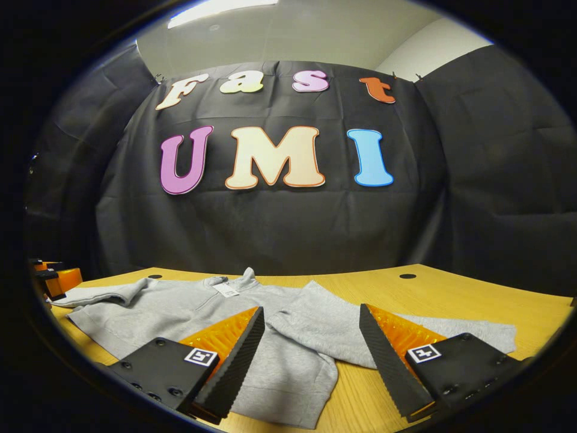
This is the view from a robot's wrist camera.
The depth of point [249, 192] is 695 millimetres.
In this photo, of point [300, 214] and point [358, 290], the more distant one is point [300, 214].
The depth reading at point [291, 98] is 751 millimetres.
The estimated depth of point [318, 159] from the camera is 714 millimetres.
